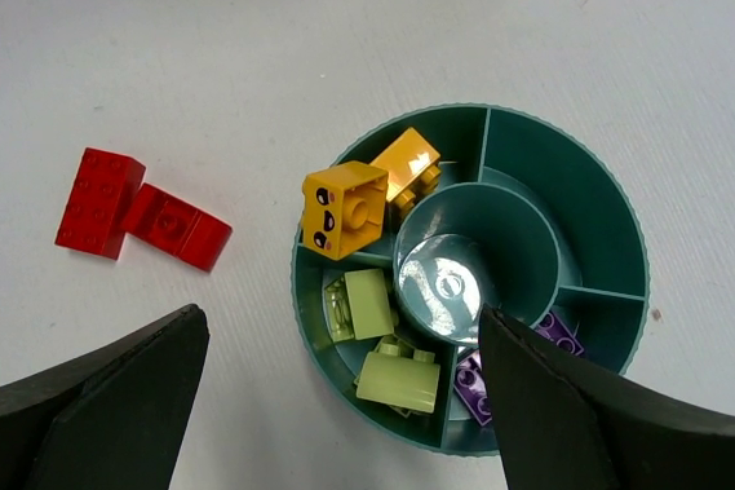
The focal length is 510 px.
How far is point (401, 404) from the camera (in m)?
0.20
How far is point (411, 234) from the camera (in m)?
0.22
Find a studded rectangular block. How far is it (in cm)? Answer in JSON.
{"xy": [109, 177], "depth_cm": 30.8}
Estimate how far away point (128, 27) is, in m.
0.34
